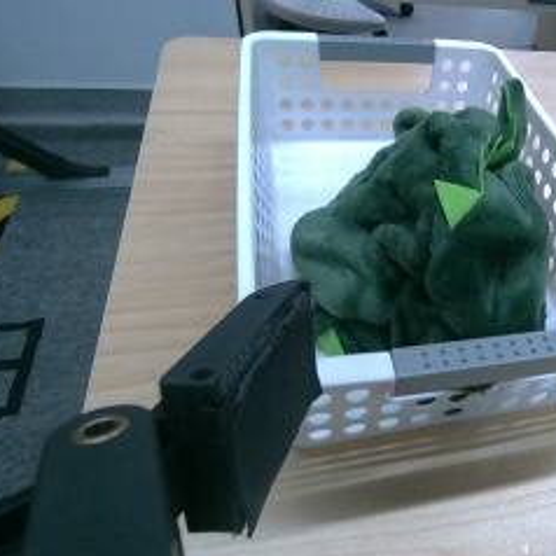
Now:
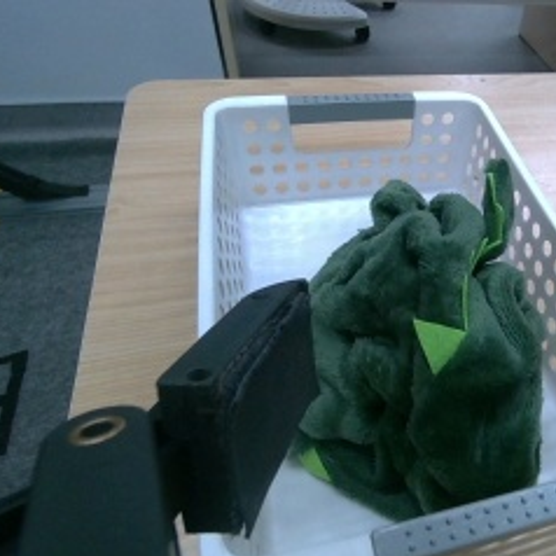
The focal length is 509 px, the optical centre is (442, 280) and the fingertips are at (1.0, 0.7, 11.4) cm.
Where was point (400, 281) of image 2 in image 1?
[422, 163]
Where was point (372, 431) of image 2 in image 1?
[390, 306]
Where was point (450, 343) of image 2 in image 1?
[467, 201]
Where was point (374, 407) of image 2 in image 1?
[392, 286]
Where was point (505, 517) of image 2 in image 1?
[513, 350]
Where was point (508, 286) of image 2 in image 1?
[520, 172]
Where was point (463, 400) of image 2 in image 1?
[477, 248]
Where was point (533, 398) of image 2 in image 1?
[539, 269]
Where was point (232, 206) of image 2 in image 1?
[261, 136]
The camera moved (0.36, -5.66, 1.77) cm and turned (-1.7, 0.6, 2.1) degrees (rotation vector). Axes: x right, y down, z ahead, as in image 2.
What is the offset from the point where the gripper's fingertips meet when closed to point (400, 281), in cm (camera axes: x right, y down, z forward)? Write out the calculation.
Match in image 1: (422, 163)
Lens distortion: small
Corrected for the turn = (422, 163) rotated by (1.7, -0.6, -2.1) degrees = (412, 148)
Disparity in y = 148 - 281 = -133 px
Pixels from centre = 148 - 280 = -132 px
Depth = (focal length * move down - pixels from centre * move ahead) / disparity = (509 * (-5.66) - (-132) * 1.77) / (-133) = (-2880.94 - (-233.64)) / (-133) = -2647.3 / (-133) = 19.9 cm
Right of the camera = (x - centre x) * depth / focal length = (400 - 442) * 19.9 / 509 = -1.6 cm
Down from the camera = (y - centre y) * depth / focal length = (281 - 280) * 19.9 / 509 = 0.0 cm
From the fingertips = (right, down, depth) - fingertips = (-1.6, 0.0, 19.9) - (1.0, 0.7, 11.4) = (-2.6, -0.7, 8.5) cm
Between the fingers? no
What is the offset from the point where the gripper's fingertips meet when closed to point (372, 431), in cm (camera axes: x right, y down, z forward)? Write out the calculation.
Match in image 1: (390, 306)
Lens distortion: small
Corrected for the turn = (390, 306) rotated by (1.7, -0.6, -2.1) degrees = (385, 293)
Disparity in y = 293 - 431 = -138 px
Pixels from centre = 293 - 280 = 13 px
Depth = (focal length * move down - pixels from centre * move ahead) / disparity = (509 * (-5.66) - 13 * 1.77) / (-138) = (-2880.94 - 23.01) / (-138) = -2903.95 / (-138) = 21.0 cm
Right of the camera = (x - centre x) * depth / focal length = (372 - 442) * 21.0 / 509 = -2.9 cm
Down from the camera = (y - centre y) * depth / focal length = (431 - 280) * 21.0 / 509 = 6.2 cm
From the fingertips = (right, down, depth) - fingertips = (-2.9, 6.2, 21.0) - (1.0, 0.7, 11.4) = (-3.9, 5.5, 9.6) cm
Between the fingers? no
